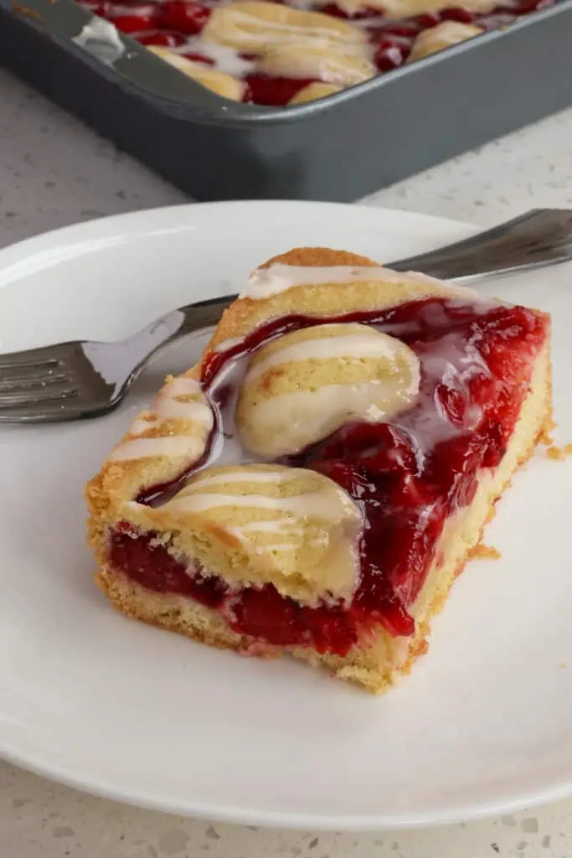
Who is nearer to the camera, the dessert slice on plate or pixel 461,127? dessert slice on plate
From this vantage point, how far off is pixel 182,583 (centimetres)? 36.6
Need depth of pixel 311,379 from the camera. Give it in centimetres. 38.3
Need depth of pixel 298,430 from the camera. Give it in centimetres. 37.6
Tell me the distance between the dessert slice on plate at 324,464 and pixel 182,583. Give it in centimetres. 4.0
